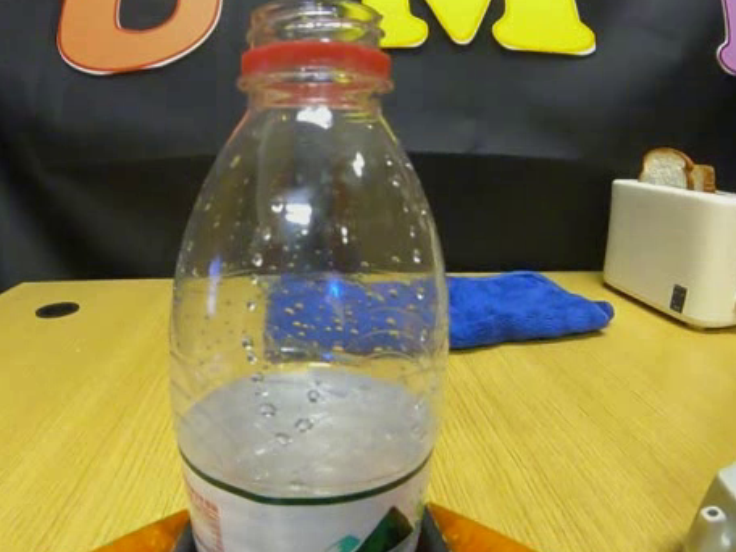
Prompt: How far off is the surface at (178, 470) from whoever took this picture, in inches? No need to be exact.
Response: About 10 inches.

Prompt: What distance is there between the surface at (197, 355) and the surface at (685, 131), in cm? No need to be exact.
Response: About 83 centimetres.

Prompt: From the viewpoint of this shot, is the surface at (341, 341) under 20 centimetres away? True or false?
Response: True.

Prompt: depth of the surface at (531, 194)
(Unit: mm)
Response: About 679 millimetres.

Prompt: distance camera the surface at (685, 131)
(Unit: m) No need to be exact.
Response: About 0.66 metres.

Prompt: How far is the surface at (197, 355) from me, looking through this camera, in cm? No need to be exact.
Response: About 9 centimetres.

